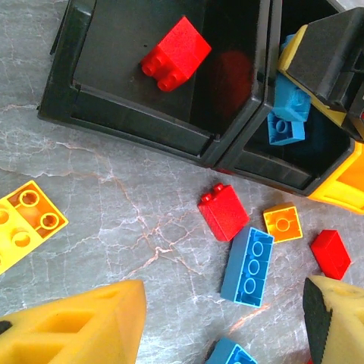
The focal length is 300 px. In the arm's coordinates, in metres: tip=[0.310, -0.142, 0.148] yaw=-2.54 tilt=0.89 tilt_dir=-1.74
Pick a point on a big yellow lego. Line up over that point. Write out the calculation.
Big yellow lego: pixel (14, 231)
Spot straight below the gripper: (90, 258)
Gap right in the image ~ -0.046 m
Gap up in the image ~ 0.018 m
Image right, in the arm's axes = (cos(yaw), sin(yaw)) = (cos(-2.54), sin(-2.54)) = (-0.824, -0.566)
Image up, in the arm's axes = (-sin(yaw), cos(yaw)) = (0.566, -0.824)
Move = gap right * image right + gap up * image up = -0.046 * (-0.824, -0.566) + 0.018 * (0.566, -0.824) = (0.048, 0.011) m
Goal = tip + move = (0.310, -0.142) + (0.048, 0.011) = (0.358, -0.131) m
Distance to move = sqrt(0.048**2 + 0.011**2) = 0.049 m
Lined up before the move (within 0.02 m)? 0.049 >= 0.02, so no
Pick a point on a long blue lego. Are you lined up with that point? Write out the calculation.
Long blue lego: pixel (248, 265)
Spot straight below the gripper: (90, 258)
Gap right in the image ~ 0.123 m
Gap up in the image ~ -0.014 m
Image right, in the arm's axes = (cos(yaw), sin(yaw)) = (cos(-2.54), sin(-2.54)) = (-0.824, -0.566)
Image up, in the arm's axes = (-sin(yaw), cos(yaw)) = (0.566, -0.824)
Move = gap right * image right + gap up * image up = 0.123 * (-0.824, -0.566) + (-0.014) * (0.566, -0.824) = (-0.109, -0.058) m
Goal = tip + move = (0.310, -0.142) + (-0.109, -0.058) = (0.201, -0.200) m
Distance to move = sqrt((-0.109)**2 + (-0.058)**2) = 0.123 m
Lined up (within 0.02 m)? 0.123 >= 0.02, so no
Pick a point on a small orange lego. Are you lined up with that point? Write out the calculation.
Small orange lego: pixel (283, 223)
Spot straight below the gripper: (90, 258)
Gap right in the image ~ 0.174 m
Gap up in the image ~ 0.021 m
Image right, in the arm's axes = (cos(yaw), sin(yaw)) = (cos(-2.54), sin(-2.54)) = (-0.824, -0.566)
Image up, in the arm's axes = (-sin(yaw), cos(yaw)) = (0.566, -0.824)
Move = gap right * image right + gap up * image up = 0.174 * (-0.824, -0.566) + 0.021 * (0.566, -0.824) = (-0.131, -0.116) m
Goal = tip + move = (0.310, -0.142) + (-0.131, -0.116) = (0.179, -0.258) m
Distance to move = sqrt((-0.131)**2 + (-0.116)**2) = 0.175 m
Lined up (within 0.02 m)? 0.175 >= 0.02, so no
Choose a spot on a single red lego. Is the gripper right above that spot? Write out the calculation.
Single red lego: pixel (175, 54)
Spot straight below the gripper: (90, 258)
Gap right in the image ~ 0.042 m
Gap up in the image ~ 0.144 m
Image right, in the arm's axes = (cos(yaw), sin(yaw)) = (cos(-2.54), sin(-2.54)) = (-0.824, -0.566)
Image up, in the arm's axes = (-sin(yaw), cos(yaw)) = (0.566, -0.824)
Move = gap right * image right + gap up * image up = 0.042 * (-0.824, -0.566) + 0.144 * (0.566, -0.824) = (0.047, -0.142) m
Goal = tip + move = (0.310, -0.142) + (0.047, -0.142) = (0.357, -0.284) m
Distance to move = sqrt(0.047**2 + (-0.142)**2) = 0.150 m
Lined up (within 0.02 m)? 0.150 >= 0.02, so no
